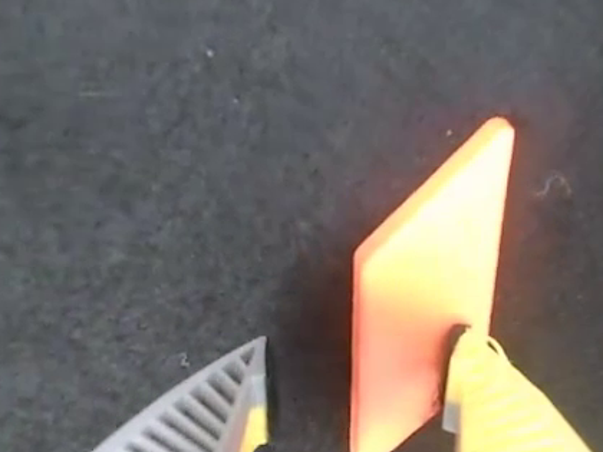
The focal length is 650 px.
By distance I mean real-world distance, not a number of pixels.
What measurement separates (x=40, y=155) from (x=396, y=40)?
0.06 meters

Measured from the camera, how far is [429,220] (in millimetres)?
115

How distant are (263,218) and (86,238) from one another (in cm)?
3.2

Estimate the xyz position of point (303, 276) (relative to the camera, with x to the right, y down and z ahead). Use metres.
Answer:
(0.000, 0.010, 0.124)

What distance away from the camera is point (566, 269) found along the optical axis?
12.6 centimetres

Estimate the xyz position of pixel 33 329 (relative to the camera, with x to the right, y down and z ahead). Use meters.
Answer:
(-0.051, 0.020, 0.126)

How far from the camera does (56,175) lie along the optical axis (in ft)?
0.38

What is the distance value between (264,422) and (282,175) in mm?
44

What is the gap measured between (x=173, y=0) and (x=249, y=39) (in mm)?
13

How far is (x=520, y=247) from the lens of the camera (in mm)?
124

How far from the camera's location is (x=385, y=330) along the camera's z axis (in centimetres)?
12.0

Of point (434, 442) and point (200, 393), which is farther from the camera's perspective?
point (434, 442)

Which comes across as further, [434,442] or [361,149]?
[434,442]

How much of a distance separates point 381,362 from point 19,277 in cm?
7.0

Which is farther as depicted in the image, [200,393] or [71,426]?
[71,426]

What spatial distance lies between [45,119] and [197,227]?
0.102 ft

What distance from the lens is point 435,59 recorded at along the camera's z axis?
0.11m

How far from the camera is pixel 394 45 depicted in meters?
0.11

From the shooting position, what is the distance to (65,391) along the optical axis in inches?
5.13

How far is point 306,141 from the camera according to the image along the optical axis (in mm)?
116

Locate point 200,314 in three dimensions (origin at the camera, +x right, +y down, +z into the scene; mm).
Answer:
(-20, 17, 126)
